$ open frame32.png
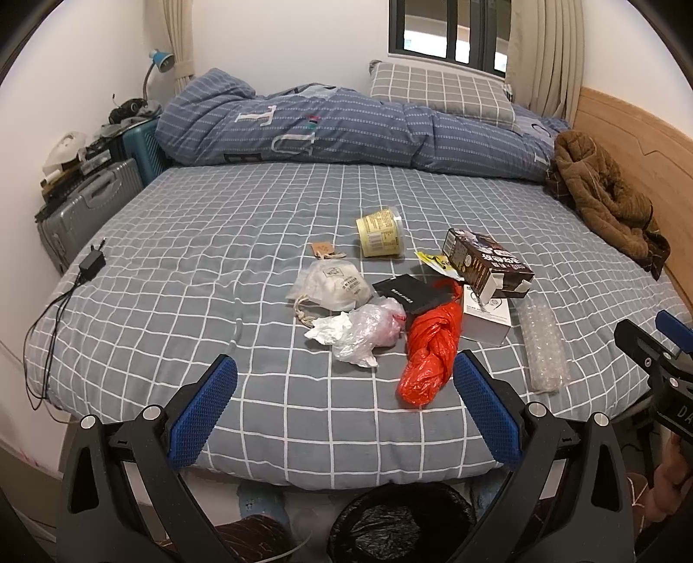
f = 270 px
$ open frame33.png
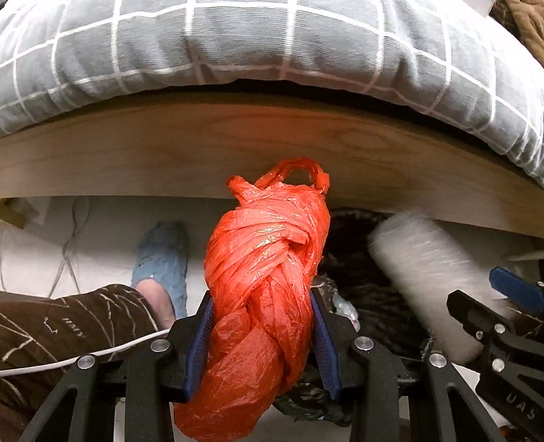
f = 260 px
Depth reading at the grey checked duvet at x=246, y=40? 0.097 meters.
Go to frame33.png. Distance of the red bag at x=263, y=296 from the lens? 0.092 meters.
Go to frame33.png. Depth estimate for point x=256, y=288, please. 0.094 meters.
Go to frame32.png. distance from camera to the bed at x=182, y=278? 0.393 meters.
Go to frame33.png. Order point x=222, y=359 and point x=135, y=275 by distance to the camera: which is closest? Point x=222, y=359.
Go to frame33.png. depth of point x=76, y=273 0.484 meters.
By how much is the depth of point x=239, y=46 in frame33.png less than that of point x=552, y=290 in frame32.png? 0.295 meters.
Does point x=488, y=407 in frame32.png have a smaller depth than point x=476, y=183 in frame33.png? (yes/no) Yes.
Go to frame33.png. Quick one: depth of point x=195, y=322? 0.084 meters.
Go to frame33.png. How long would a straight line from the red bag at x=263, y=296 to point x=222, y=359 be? 0.028 meters.
